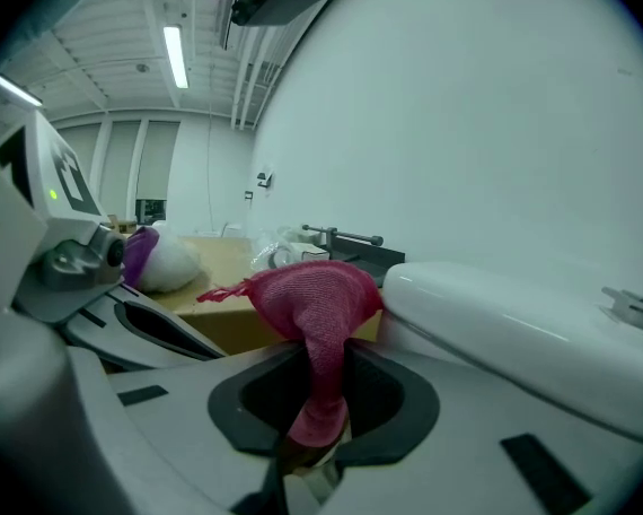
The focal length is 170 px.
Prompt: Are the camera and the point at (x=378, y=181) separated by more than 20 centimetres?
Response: Yes

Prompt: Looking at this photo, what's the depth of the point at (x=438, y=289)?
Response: Approx. 6.9 centimetres

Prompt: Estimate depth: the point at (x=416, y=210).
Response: Approx. 28.2 centimetres

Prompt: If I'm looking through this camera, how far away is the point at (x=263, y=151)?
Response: Approx. 174.5 centimetres

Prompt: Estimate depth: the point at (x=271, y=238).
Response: Approx. 46.6 centimetres

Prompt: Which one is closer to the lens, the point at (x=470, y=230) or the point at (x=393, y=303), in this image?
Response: The point at (x=393, y=303)

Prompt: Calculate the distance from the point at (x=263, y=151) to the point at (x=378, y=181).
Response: Approx. 192.0 centimetres

